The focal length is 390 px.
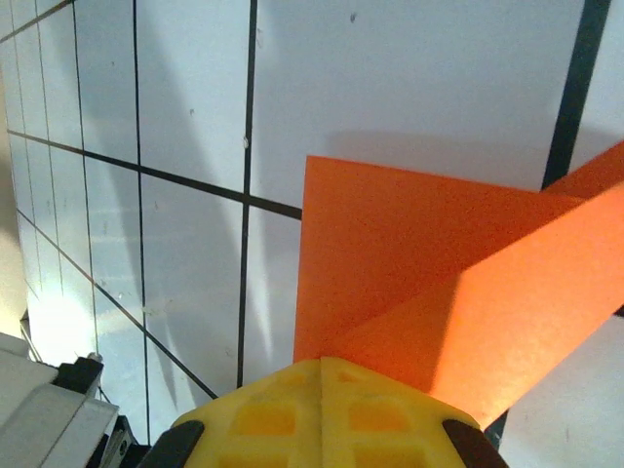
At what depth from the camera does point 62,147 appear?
0.316 metres

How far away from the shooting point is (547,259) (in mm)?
75

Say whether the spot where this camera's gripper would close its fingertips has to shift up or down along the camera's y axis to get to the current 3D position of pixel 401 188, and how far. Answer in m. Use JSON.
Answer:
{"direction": "up", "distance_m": 0.046}

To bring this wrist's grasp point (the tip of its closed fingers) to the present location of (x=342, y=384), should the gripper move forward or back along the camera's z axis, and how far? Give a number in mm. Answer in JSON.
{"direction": "back", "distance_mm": 17}

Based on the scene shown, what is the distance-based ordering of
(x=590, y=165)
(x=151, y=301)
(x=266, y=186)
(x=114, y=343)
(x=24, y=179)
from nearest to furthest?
(x=590, y=165) < (x=266, y=186) < (x=151, y=301) < (x=114, y=343) < (x=24, y=179)

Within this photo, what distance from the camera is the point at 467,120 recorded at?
0.085 metres

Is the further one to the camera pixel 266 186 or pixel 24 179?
pixel 24 179

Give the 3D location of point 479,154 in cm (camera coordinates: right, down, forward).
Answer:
(3.7, -1.8, 8.4)

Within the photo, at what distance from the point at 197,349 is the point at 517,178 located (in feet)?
0.540

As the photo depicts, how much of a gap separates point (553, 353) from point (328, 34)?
0.098m

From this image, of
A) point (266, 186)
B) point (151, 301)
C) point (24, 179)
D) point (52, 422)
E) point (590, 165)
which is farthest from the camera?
point (24, 179)

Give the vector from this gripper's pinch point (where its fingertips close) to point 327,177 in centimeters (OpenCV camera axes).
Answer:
(0.2, -5.1, 1.5)

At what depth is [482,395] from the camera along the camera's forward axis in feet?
0.286

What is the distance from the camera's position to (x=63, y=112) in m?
0.301

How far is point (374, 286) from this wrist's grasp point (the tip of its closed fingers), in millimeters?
28

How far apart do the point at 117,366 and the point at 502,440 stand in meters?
0.279

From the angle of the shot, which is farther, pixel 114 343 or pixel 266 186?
pixel 114 343

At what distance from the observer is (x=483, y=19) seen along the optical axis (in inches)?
3.16

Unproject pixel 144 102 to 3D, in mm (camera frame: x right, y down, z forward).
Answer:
(-86, -70, 198)

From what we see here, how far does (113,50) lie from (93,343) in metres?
0.238

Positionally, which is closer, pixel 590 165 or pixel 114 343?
pixel 590 165

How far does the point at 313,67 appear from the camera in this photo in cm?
11.5

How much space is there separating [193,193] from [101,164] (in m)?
0.120

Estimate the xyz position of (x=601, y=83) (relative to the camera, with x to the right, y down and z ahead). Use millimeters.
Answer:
(52, -28, 68)

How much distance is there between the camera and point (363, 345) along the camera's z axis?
94 millimetres

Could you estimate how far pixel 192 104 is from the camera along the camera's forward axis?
0.542 feet

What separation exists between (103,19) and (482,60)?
228 millimetres
